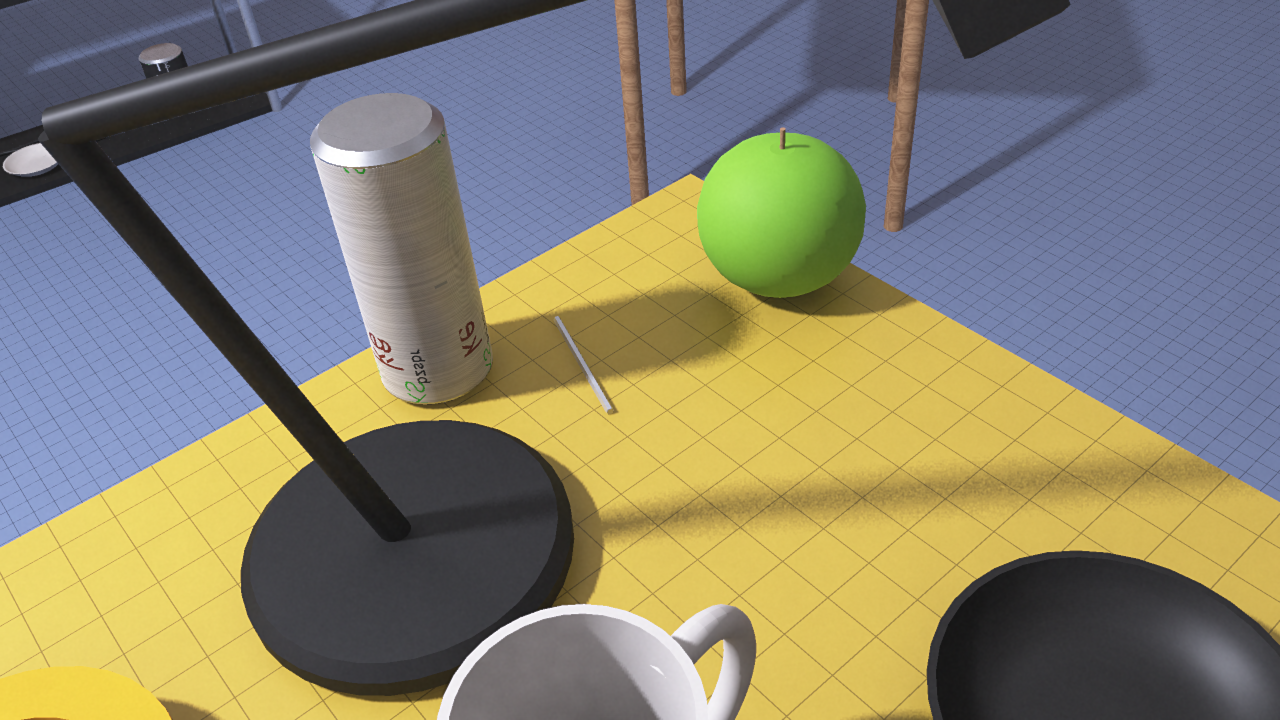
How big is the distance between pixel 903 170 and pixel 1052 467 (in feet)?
3.810

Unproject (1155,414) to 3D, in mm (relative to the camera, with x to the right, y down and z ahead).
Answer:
(617, 65, 1324)

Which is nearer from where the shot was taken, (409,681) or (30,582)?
(409,681)

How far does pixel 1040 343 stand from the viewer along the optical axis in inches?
56.25

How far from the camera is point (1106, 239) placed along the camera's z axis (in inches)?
62.25

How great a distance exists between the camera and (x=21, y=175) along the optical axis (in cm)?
185.3

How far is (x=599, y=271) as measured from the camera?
0.574 metres

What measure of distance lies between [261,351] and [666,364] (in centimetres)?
20.5

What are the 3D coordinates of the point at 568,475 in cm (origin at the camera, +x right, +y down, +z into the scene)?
(-3.0, 4.9, 47.0)

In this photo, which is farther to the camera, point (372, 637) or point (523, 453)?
point (523, 453)

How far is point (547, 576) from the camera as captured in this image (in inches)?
16.21

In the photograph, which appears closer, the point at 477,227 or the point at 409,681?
the point at 409,681

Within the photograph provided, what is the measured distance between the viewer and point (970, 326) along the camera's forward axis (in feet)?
4.796

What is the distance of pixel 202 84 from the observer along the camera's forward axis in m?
0.296

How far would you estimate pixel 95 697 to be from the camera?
1.234 feet

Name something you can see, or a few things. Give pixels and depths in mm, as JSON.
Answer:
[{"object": "can", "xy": [405, 244], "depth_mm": 443}]

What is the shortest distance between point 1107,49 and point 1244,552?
180.3 cm

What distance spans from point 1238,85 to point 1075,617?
1.797 m
